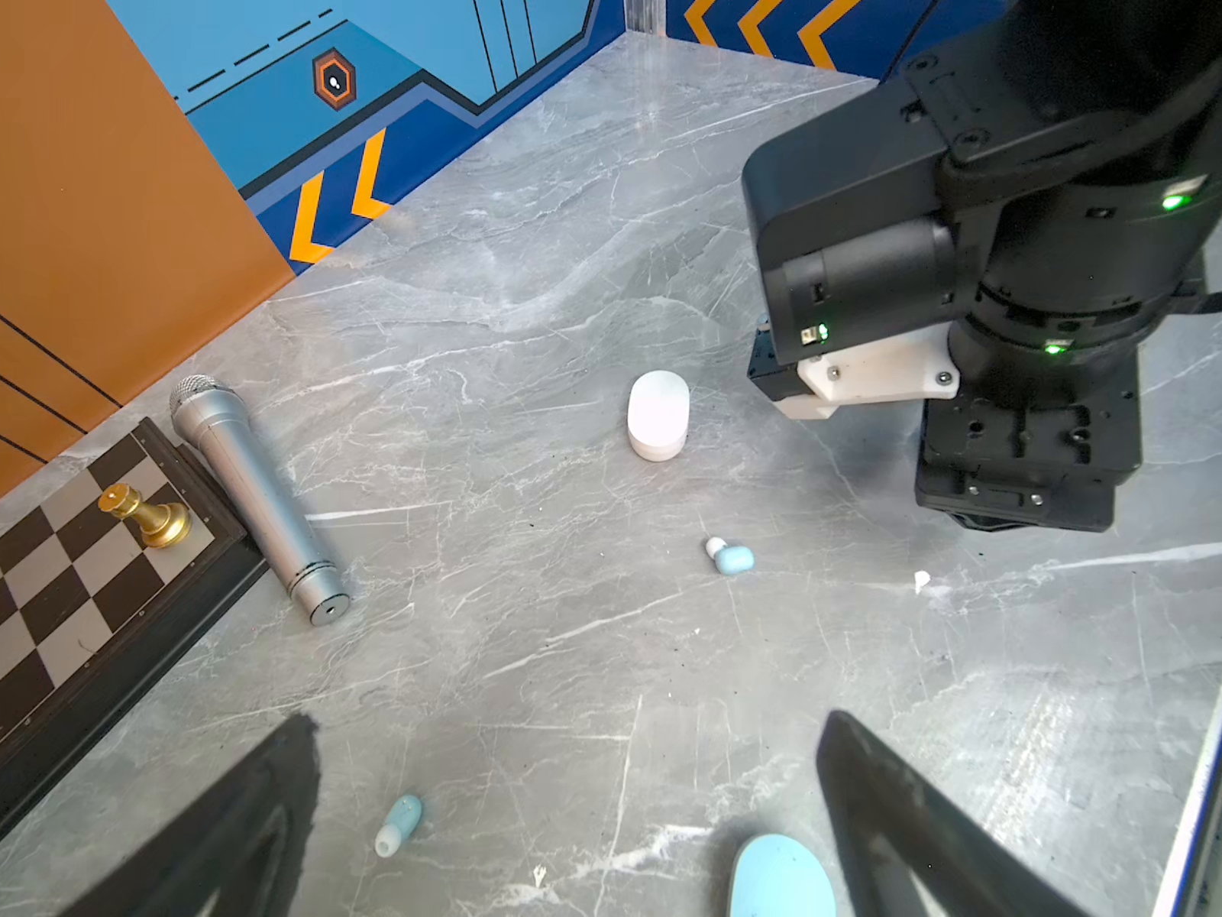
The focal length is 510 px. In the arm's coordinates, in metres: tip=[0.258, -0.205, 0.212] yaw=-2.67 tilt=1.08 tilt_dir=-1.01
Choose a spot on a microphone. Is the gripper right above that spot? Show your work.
Microphone: at (207, 409)
Where the gripper would land: (626, 800)
Error right in the image ≈ -0.295 m
Error up in the image ≈ 0.234 m
Image right, in the arm's axes = (cos(yaw), sin(yaw)) = (cos(-2.67), sin(-2.67)) = (-0.891, -0.454)
Image up, in the arm's axes = (-sin(yaw), cos(yaw)) = (0.454, -0.891)
Move = error right · image right + error up · image up = -0.295 · (-0.891, -0.454) + 0.234 · (0.454, -0.891) = (0.369, -0.075) m
New position = tip + move = (0.258, -0.205) + (0.369, -0.075) = (0.627, -0.280) m
Length of the move = √(0.369² + (-0.075)²) = 0.377 m
Lined up (within 0.02 m)? 0.377 ≥ 0.02, so no
